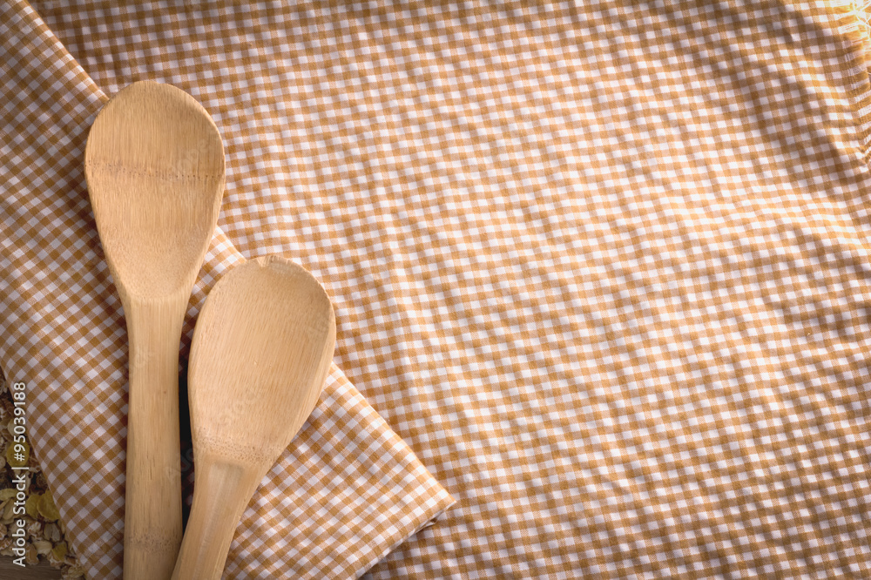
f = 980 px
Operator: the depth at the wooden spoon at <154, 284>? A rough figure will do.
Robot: 435 mm
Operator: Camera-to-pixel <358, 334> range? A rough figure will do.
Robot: 468 mm
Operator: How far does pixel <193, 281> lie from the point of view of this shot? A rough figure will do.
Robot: 437 mm
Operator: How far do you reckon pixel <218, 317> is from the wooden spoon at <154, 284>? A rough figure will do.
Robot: 33 mm
